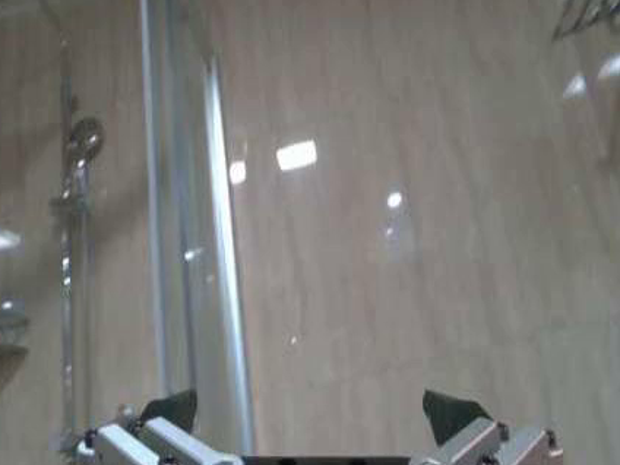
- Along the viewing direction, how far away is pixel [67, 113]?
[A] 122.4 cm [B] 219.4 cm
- A
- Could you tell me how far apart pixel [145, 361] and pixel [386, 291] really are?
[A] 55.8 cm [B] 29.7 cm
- A
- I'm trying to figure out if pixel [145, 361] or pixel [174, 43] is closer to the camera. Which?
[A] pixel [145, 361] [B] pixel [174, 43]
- B
